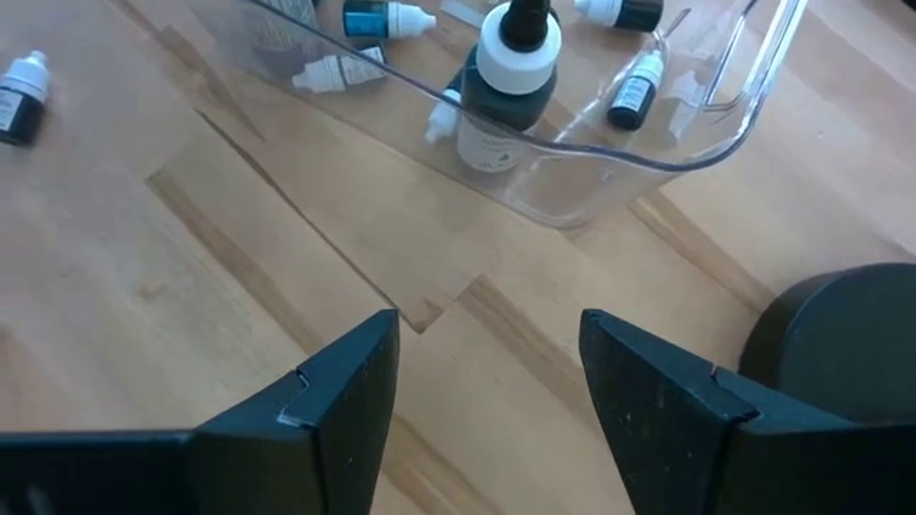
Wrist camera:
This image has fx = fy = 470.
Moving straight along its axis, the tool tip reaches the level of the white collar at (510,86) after 0.079 m.
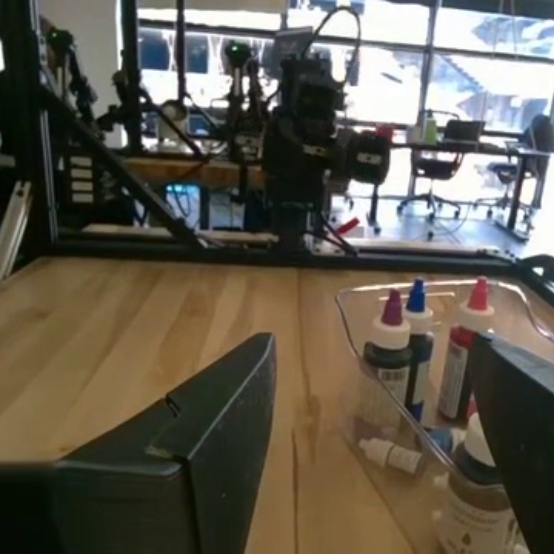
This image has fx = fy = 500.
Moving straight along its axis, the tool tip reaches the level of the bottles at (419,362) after 0.231 m.
